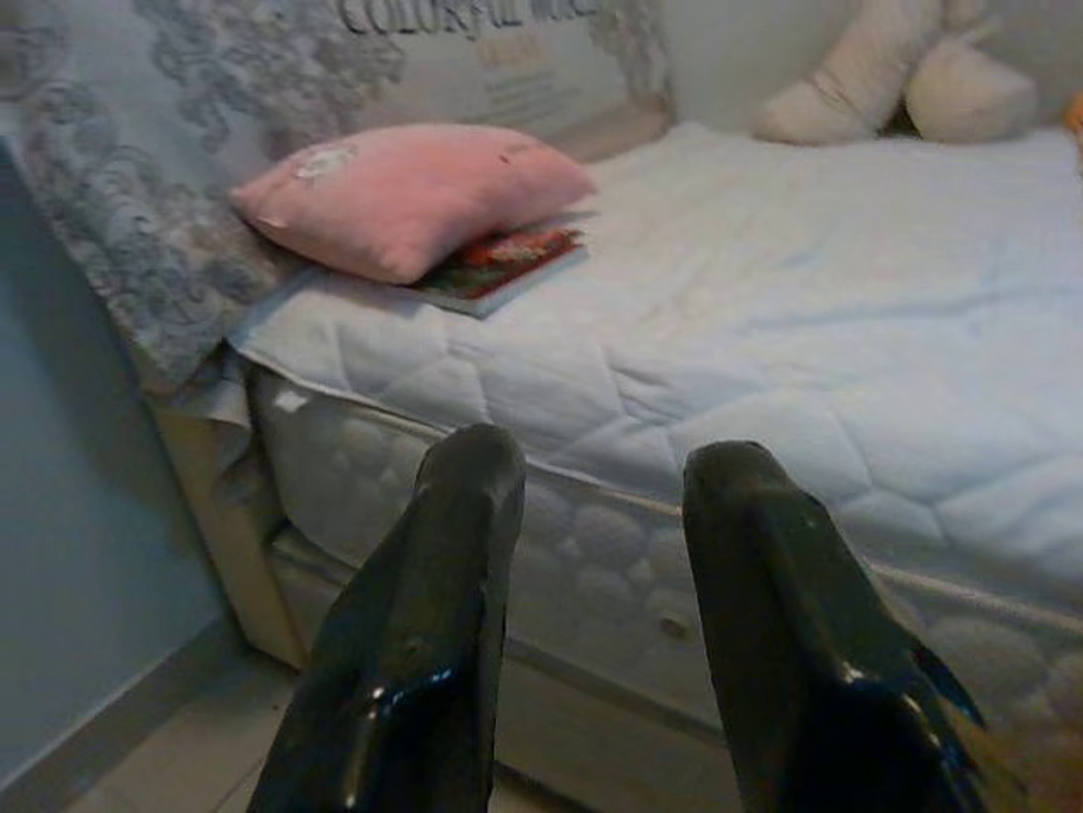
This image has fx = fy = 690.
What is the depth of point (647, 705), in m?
0.62
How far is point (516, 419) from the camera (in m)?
0.58
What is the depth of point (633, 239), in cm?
79.8
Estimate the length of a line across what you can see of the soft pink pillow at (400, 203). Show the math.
Physical size: about 36.3 cm
Endpoints: (269, 239), (571, 157)
Apparent size = sqrt((571 - 269)^2 + (239 - 157)^2) = 313 px
